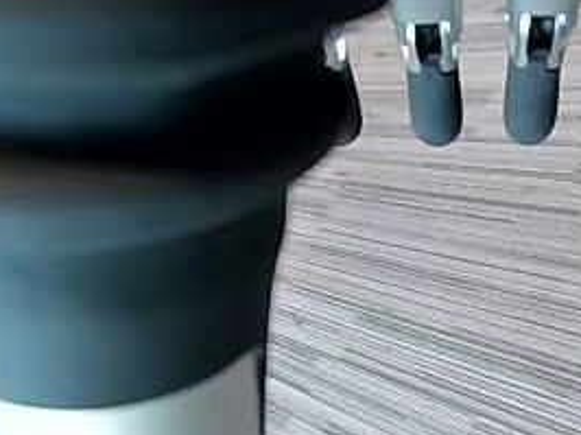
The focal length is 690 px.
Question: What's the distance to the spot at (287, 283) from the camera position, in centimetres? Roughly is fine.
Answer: Roughly 112 cm from the viewpoint.

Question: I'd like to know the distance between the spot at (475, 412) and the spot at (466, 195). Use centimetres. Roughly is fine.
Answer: I'd say 31 cm.

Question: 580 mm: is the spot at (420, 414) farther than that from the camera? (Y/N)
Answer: Y

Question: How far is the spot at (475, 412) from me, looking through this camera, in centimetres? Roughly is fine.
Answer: 76 cm, roughly.

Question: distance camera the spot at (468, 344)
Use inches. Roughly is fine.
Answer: It's about 32 in away.

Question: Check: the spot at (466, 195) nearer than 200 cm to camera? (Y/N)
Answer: Y

